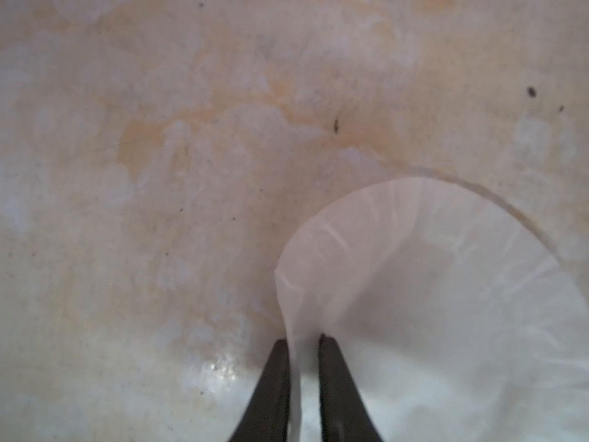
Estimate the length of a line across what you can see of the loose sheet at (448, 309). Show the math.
True span ≈ 10.5 cm
Edge pixels: (281, 309), (588, 309)
Apparent span = 588 - 281 = 307 px
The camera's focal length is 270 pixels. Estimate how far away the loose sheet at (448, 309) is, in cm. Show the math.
Depth = focal length · true span / apparent span = 270 · 10.5 / 307 = 9.2 cm
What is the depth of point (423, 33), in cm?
8.9
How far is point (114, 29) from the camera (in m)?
0.091
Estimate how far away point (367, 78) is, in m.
0.091
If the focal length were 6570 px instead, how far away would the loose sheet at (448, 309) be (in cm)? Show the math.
Depth = focal length · true span / apparent span = 6570 · 10.5 / 307 = 224.7 cm
